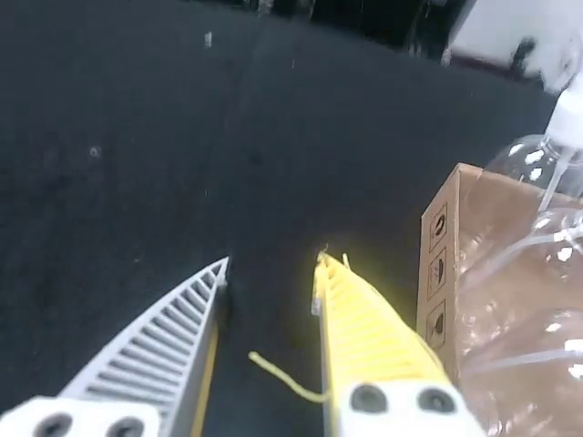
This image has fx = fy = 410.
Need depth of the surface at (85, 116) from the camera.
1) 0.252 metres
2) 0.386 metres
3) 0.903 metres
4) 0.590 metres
2
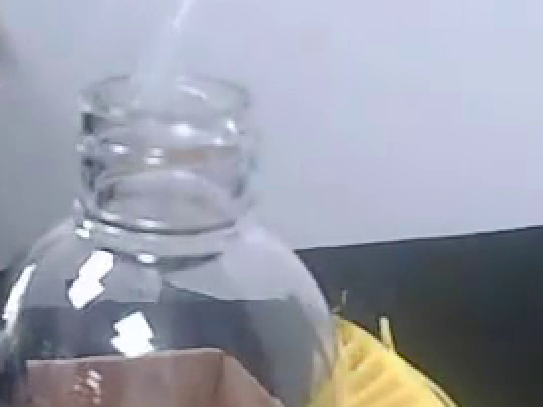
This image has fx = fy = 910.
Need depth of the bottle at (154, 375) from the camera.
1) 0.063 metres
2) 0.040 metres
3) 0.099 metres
3
